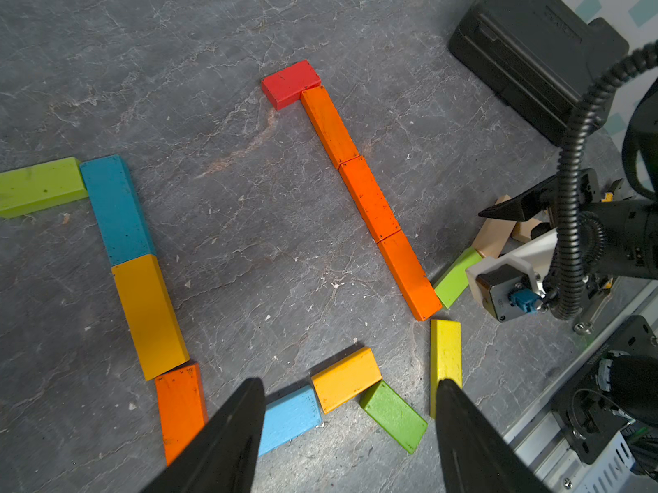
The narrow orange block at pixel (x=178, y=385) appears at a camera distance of 0.216 m.
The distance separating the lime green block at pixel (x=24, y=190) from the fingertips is 0.296 m.
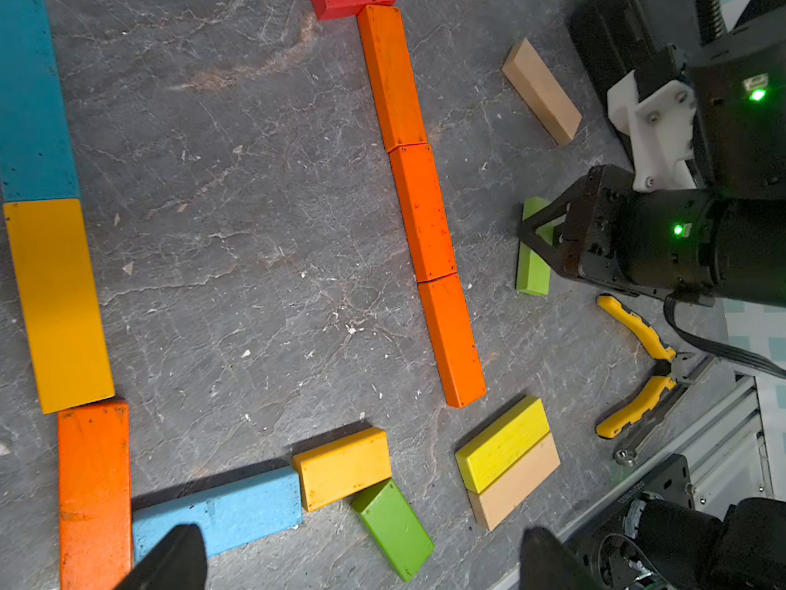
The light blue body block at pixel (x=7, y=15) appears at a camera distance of 0.196 m.
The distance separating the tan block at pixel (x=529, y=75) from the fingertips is 0.390 m.
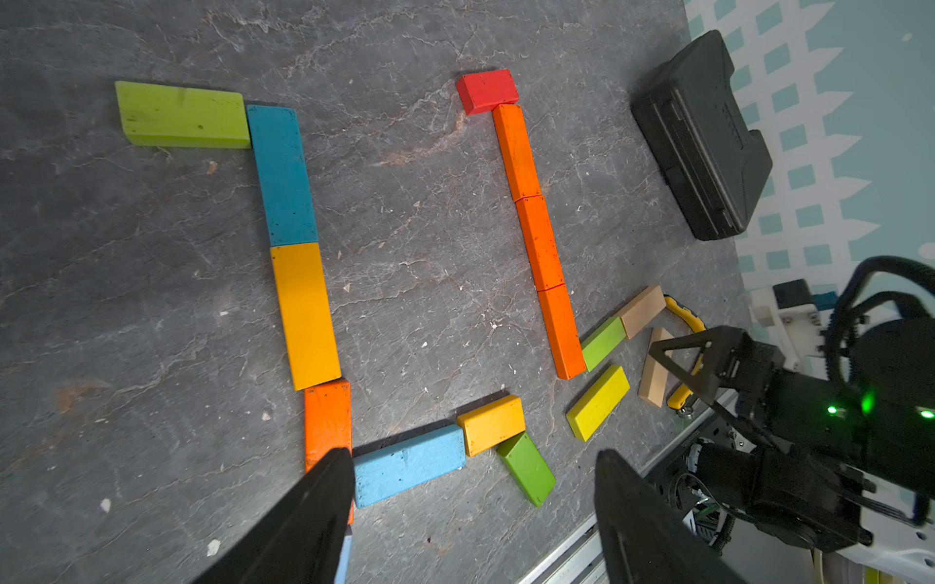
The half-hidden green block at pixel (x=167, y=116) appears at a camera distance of 0.193 m.
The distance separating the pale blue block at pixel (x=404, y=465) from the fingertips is 0.173 m.
